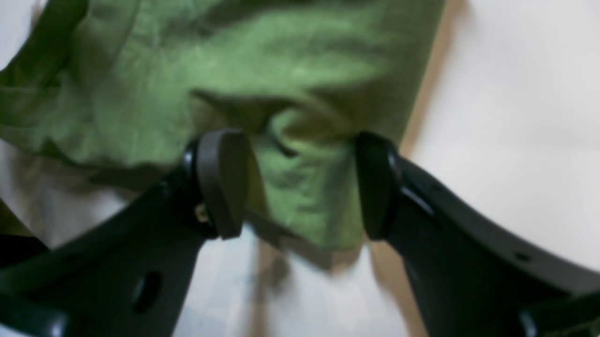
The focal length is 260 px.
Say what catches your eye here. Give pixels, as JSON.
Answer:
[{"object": "t-shirt", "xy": [235, 69]}]

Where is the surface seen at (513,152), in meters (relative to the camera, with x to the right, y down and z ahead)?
(0.108, -0.008, 0.129)

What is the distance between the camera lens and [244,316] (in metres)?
0.142

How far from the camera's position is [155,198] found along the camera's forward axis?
74 millimetres

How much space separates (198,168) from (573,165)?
0.172 meters

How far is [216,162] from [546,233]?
156mm

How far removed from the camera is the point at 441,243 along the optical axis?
0.211ft

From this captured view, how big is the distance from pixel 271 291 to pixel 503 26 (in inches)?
7.40

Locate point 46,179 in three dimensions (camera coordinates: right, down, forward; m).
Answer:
(-0.168, 0.007, 0.168)

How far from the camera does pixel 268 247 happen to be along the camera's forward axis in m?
0.143

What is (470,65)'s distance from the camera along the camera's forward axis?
0.442 feet

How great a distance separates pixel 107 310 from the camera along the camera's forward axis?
0.176 feet

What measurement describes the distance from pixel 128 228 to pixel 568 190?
18.4 centimetres

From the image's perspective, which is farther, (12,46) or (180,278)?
(12,46)

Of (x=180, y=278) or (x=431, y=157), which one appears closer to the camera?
(x=180, y=278)

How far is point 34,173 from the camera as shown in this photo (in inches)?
6.68

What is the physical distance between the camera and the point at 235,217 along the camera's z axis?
0.089 meters

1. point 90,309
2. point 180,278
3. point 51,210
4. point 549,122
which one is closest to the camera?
point 90,309
